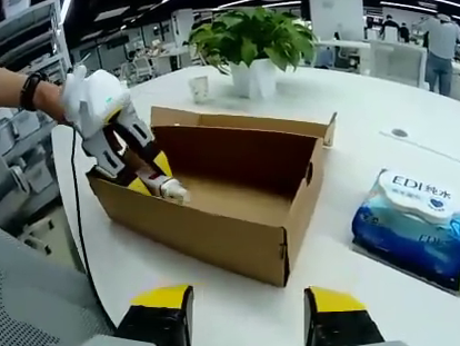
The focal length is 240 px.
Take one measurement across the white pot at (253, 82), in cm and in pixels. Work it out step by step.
True size ≈ 13.6 cm
Edges: (232, 78), (275, 78)
Size in pixels = 275 - 232 = 43 px
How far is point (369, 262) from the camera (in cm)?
22.1
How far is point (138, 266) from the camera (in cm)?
25.2
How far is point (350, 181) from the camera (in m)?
0.336
